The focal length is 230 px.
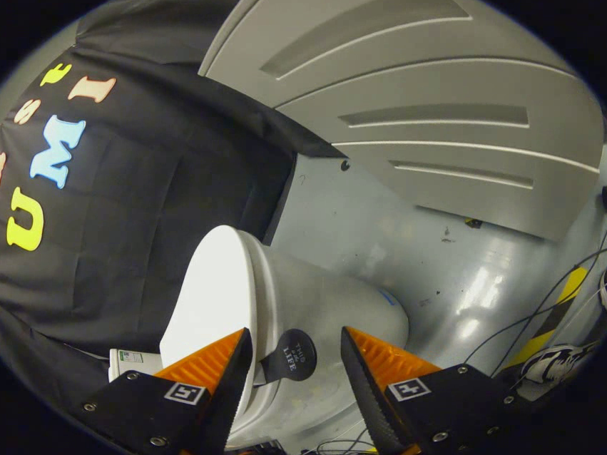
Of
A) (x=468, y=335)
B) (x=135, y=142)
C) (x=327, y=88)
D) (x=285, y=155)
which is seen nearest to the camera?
(x=327, y=88)

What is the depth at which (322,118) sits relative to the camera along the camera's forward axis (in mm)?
250

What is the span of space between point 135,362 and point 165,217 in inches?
28.04

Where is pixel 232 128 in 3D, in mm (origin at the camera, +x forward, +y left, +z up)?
(994, 334, 546)

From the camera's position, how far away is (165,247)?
0.910 m

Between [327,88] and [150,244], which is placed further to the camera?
[150,244]

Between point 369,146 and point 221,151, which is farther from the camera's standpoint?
point 221,151

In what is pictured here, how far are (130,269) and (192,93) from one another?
97.4cm

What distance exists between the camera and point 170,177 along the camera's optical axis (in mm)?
883

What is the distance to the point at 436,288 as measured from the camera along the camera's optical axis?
1.434 ft

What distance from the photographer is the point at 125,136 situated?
736 mm

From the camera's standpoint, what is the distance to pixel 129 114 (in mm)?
715

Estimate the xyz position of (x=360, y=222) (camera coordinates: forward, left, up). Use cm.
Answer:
(67.5, -16.8, 1.6)

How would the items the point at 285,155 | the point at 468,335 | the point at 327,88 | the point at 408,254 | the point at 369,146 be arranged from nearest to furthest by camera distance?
the point at 327,88
the point at 369,146
the point at 468,335
the point at 408,254
the point at 285,155

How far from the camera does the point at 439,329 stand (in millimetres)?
387

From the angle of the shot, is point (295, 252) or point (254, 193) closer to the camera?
point (295, 252)

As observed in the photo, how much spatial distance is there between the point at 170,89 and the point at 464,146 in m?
1.196

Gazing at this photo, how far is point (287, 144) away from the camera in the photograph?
109.5 centimetres

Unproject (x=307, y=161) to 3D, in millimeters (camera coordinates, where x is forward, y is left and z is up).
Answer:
(1020, -17, 342)

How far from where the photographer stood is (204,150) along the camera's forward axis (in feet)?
3.086

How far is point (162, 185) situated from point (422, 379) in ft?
3.528

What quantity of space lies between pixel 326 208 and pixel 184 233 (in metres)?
0.633

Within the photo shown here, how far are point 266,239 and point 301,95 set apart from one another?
3.169ft
